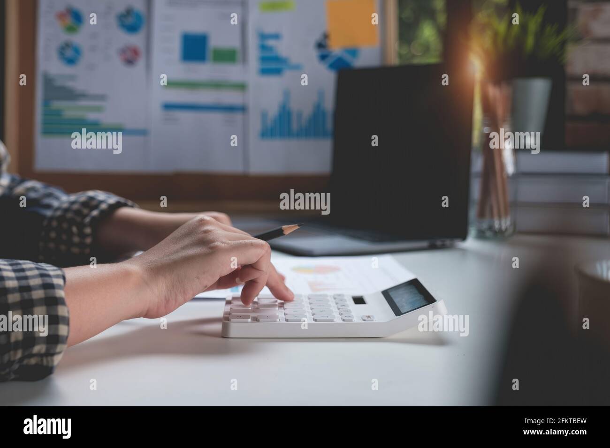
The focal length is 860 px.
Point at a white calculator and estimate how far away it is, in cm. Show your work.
Location: (331, 315)
Endpoints: (224, 322), (443, 306)
Apparent size = √((443 − 224)² + (322 − 306)²) = 220 px
True size ≈ 17.6 cm
Distance from the camera = focal length × true size ÷ apparent size = 860 × 17.6 ÷ 220 = 68.8 cm
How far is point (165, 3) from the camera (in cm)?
124.9
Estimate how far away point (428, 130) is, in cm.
101.4
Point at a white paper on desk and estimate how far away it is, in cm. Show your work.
Location: (333, 275)
Endpoints: (198, 295), (412, 273)
Apparent size = √((412 − 198)² + (295 − 273)²) = 215 px
True size ≈ 20.4 cm
Distance from the camera = focal length × true size ÷ apparent size = 860 × 20.4 ÷ 215 = 81.6 cm
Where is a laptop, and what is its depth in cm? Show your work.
Location: (396, 166)
Endpoints: (353, 254), (442, 64)
Apparent size = √((442 − 353)² + (254 − 64)²) = 210 px
True size ≈ 25.2 cm
Distance from the camera = focal length × true size ÷ apparent size = 860 × 25.2 ÷ 210 = 103.2 cm
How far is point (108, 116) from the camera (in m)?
1.25
